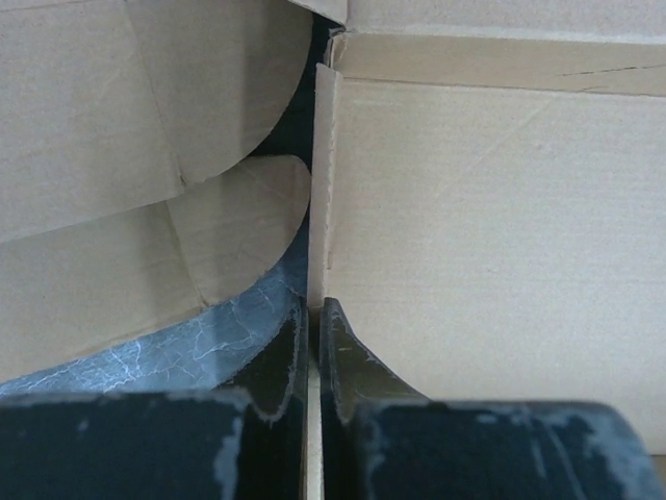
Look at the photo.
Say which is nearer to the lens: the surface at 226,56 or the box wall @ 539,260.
surface at 226,56

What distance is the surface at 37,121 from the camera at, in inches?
5.0

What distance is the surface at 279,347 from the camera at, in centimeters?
9.9

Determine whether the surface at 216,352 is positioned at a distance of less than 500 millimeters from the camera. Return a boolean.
true

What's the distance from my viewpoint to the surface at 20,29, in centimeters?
11.9

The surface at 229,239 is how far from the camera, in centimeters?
16.7

